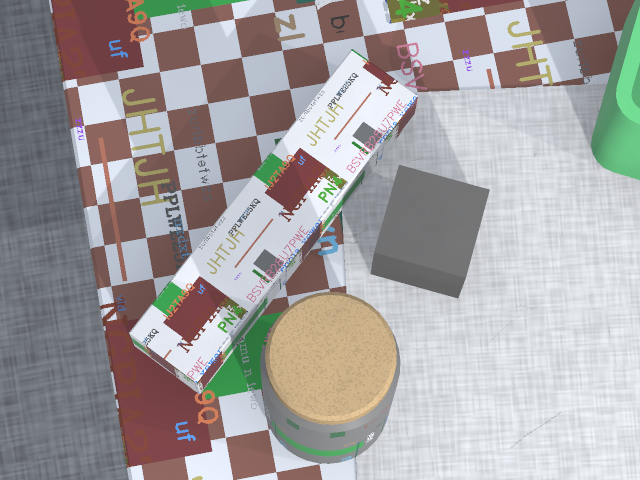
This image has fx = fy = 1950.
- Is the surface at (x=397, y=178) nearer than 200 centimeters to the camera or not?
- yes
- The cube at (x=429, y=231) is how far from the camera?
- 100.3 centimeters
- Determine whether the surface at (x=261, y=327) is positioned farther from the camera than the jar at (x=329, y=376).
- yes
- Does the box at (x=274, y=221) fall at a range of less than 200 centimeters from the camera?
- yes
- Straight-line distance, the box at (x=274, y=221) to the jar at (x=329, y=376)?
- 14.2 centimeters
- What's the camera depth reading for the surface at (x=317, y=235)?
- 103.6 centimeters
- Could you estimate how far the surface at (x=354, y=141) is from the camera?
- 102.7 centimeters
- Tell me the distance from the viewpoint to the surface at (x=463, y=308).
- 104.3 centimeters
